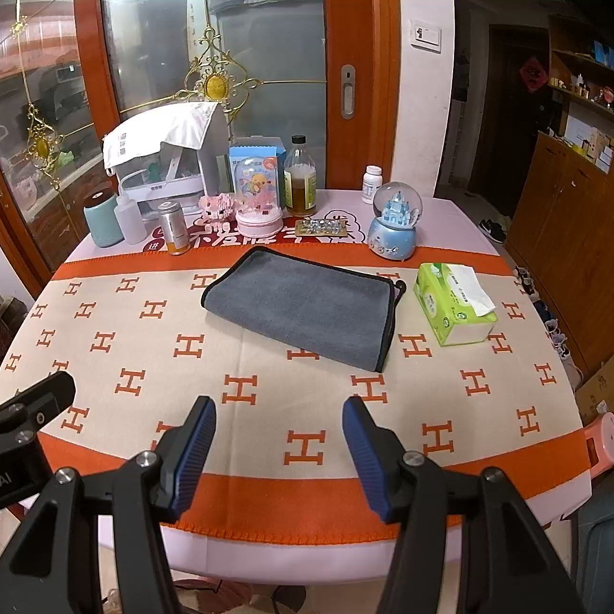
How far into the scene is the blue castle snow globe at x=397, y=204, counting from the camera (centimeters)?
48.4 cm.
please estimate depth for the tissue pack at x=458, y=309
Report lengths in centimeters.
37.4 cm.
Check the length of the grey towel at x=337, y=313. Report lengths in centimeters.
29.9 cm.
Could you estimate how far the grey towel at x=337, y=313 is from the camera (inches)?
17.7 in.
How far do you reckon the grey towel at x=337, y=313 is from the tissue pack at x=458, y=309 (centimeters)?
19.1 cm.
